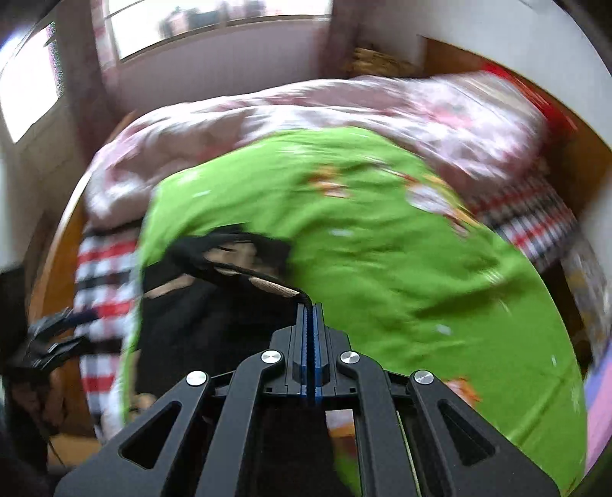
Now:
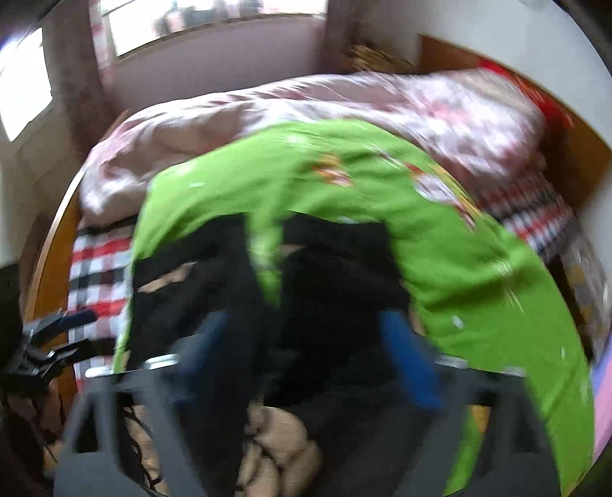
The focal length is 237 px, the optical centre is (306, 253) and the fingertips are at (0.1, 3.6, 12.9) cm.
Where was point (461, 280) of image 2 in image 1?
[449, 289]
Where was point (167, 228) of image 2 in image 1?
[173, 234]
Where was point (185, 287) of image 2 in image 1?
[191, 292]
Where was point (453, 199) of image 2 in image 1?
[447, 209]
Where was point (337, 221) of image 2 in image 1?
[331, 233]
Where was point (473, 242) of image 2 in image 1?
[464, 251]
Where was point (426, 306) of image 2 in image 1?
[412, 314]
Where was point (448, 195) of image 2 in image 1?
[442, 205]
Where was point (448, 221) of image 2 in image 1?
[439, 231]
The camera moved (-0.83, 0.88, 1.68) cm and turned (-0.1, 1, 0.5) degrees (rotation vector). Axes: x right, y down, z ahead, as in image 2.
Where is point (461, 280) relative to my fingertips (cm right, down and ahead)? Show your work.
Same point in image 1: (449, 289)
Lens distortion: too large to triangulate
Depth ≈ 19.4 cm
Right of the camera ≈ 15.1 cm
Down from the camera ≈ 2.7 cm
From the fingertips = (right, down, depth) - fingertips = (15.1, 2.7, 19.4) - (0.1, 3.6, 12.9) = (15.0, -0.9, 6.5) cm
Would closing now pinch that exact spot? no
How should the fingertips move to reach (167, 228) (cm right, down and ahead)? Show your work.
Same point in image 1: (173, 234)
Lens distortion: too large to triangulate
Depth ≈ 24.5 cm
Right of the camera ≈ -16.6 cm
Down from the camera ≈ -3.0 cm
From the fingertips = (right, down, depth) - fingertips = (-16.6, -3.0, 24.5) - (0.1, 3.6, 12.9) = (-16.7, -6.6, 11.6) cm
Would closing now pinch that exact spot? no
